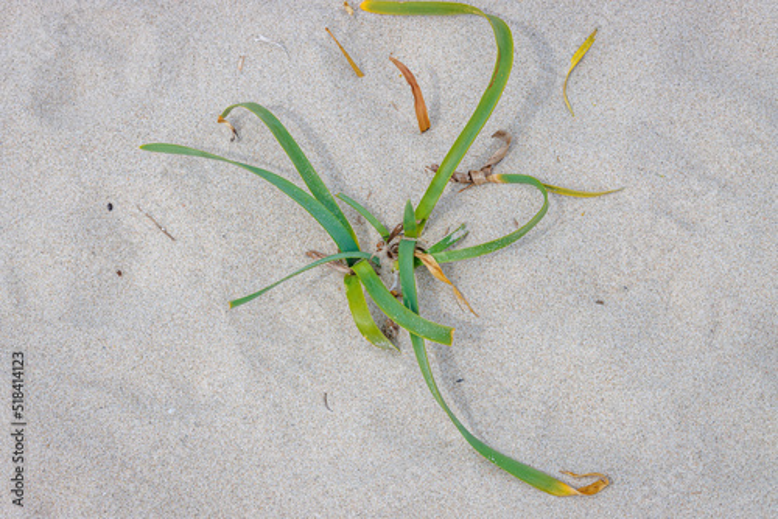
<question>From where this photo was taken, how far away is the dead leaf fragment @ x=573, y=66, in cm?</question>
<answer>The distance from the camera to the dead leaf fragment @ x=573, y=66 is 58.3 centimetres.</answer>
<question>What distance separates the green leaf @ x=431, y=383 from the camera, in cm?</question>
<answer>Measured from the camera, the green leaf @ x=431, y=383 is 49.3 centimetres away.</answer>
